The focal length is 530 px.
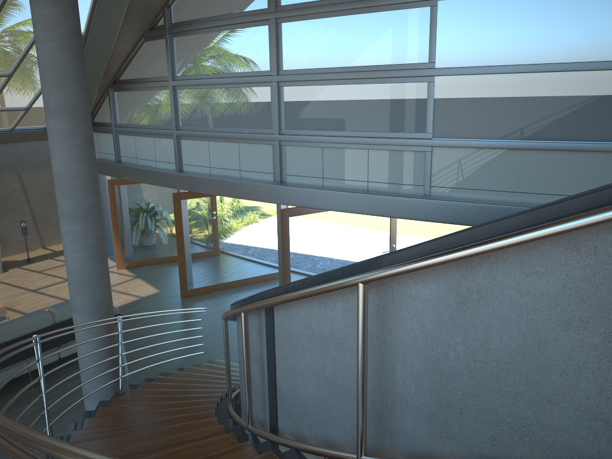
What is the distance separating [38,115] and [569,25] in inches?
393

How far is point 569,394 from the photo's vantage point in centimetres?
150

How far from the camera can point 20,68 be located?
9.15 metres

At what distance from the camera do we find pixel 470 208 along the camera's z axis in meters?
6.56

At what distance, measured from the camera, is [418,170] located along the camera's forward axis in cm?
709

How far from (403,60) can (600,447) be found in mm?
6101

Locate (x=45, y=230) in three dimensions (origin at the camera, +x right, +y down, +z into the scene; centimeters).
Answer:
(-654, 4, 1329)

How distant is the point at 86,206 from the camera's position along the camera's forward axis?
4833 mm

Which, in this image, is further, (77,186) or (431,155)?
(431,155)

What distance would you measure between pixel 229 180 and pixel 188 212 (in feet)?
4.26

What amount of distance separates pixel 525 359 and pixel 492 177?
17.8 feet

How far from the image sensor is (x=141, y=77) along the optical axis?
10311 millimetres

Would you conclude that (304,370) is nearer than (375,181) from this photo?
Yes

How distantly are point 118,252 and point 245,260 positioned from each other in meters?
3.08

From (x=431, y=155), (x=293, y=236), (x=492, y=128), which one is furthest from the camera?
(x=293, y=236)

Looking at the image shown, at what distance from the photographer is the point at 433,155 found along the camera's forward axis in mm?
6940

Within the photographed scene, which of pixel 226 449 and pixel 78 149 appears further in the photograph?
pixel 78 149

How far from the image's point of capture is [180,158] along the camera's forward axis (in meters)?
9.91

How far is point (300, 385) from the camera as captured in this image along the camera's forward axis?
258 centimetres

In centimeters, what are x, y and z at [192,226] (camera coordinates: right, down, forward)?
(-206, -5, 965)

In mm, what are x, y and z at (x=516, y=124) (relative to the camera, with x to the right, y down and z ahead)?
(2522, -1266, 6363)

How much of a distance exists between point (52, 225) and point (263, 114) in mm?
7860

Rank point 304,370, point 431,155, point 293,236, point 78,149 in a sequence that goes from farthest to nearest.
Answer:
point 293,236 → point 431,155 → point 78,149 → point 304,370
